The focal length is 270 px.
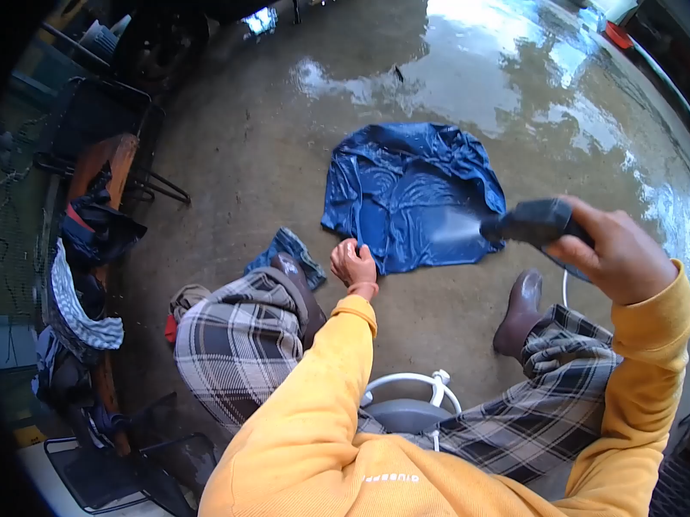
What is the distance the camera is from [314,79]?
816mm

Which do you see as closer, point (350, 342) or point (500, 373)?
point (350, 342)

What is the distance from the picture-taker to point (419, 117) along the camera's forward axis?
0.714 metres

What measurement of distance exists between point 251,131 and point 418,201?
62.5 cm

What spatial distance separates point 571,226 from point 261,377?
35.6 cm

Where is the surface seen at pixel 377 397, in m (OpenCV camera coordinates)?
(0.082, 0.386, 0.657)

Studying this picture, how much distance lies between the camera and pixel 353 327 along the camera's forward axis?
0.432m

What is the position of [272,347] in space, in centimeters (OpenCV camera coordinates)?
(-9.8, 11.6, 32.9)

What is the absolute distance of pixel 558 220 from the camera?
147 millimetres

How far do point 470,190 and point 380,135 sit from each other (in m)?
0.297

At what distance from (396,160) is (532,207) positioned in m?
0.593

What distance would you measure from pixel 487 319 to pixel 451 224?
278 millimetres

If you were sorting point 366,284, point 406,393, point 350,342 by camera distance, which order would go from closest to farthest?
1. point 350,342
2. point 366,284
3. point 406,393

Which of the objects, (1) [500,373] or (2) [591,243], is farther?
(1) [500,373]

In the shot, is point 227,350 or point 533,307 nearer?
point 227,350

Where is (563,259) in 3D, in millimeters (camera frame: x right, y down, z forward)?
(170, 0, 156)

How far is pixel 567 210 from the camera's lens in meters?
0.146

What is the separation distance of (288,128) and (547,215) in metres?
0.826

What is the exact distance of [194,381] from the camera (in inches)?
9.86

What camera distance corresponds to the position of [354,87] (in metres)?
0.780

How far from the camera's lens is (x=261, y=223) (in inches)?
30.37

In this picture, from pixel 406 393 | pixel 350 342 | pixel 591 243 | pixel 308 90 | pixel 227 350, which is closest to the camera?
pixel 591 243

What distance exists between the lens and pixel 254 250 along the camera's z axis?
765mm
